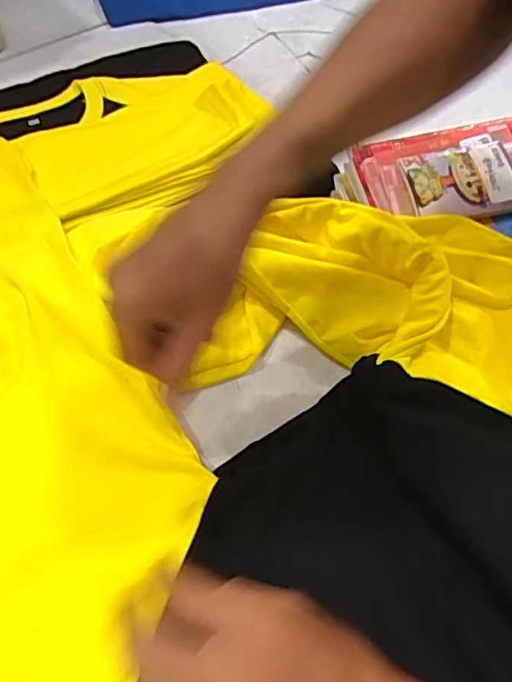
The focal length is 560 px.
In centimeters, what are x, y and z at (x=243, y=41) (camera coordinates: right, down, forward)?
(-2.1, -47.3, 90.6)

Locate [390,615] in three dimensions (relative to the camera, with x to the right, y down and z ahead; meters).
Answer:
(0.083, 0.170, 0.340)

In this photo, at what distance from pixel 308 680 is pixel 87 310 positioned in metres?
0.323

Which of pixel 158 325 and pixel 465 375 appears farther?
pixel 465 375

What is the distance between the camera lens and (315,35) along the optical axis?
89.0 centimetres

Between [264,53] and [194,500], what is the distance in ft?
2.422

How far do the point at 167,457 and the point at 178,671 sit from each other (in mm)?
167

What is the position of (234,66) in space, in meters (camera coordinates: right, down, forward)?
(-0.031, -0.399, 0.834)

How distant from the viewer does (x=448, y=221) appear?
489mm

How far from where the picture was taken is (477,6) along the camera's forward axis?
0.332 metres

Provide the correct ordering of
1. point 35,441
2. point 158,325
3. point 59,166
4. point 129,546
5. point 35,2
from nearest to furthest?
1. point 158,325
2. point 129,546
3. point 35,441
4. point 59,166
5. point 35,2

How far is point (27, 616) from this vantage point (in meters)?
0.330

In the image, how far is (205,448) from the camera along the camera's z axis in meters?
0.427

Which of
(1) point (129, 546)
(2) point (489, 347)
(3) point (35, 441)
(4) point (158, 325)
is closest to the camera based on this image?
(4) point (158, 325)

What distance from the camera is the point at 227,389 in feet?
1.516

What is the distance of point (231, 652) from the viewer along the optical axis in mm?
248

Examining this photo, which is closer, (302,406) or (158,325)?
(158,325)

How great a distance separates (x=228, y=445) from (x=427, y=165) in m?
0.330

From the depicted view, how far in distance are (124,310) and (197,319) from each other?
0.137 feet

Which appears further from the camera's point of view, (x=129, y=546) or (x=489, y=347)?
(x=489, y=347)

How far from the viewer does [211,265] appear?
314 mm

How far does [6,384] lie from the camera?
1.455 feet

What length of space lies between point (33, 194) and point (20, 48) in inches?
18.00
